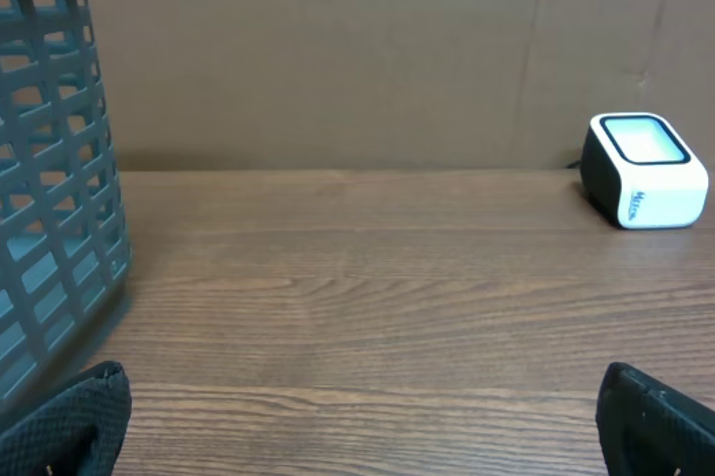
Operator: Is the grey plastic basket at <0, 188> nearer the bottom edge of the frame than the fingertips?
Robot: No.
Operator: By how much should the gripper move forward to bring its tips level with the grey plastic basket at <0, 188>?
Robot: 5.6 in.
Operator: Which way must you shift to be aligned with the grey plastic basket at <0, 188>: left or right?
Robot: The grey plastic basket at <0, 188>? left.
